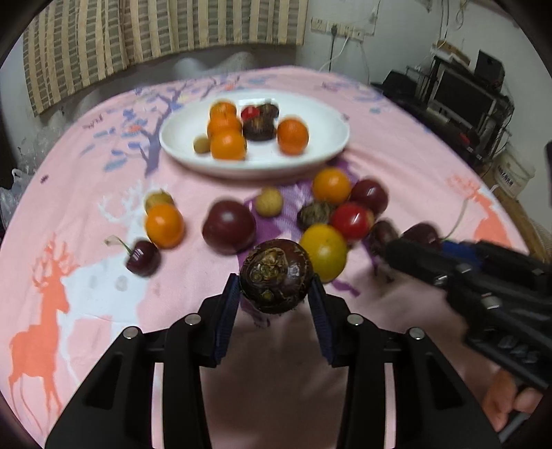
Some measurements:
Q: Range to pixel x=160, y=275?
A: 6 in
Q: Depth reading at pixel x=393, y=163?
A: 10 in
Q: What's the range from the camera to pixel x=96, y=159?
A: 10 in
Q: What's the 3D distance pixel x=436, y=279 to pixel x=191, y=216?
A: 8 in
Q: Estimate how far from the lens pixel x=161, y=380 is.
A: 4 in
Q: closest to cam between pixel x=401, y=297 and pixel x=191, y=216?
A: Pixel x=401, y=297
Q: What is the direct line distance between pixel x=161, y=380 and pixel x=393, y=163?
A: 13 in
Q: In this picture, how far from the camera is pixel x=436, y=279?
A: 3 in
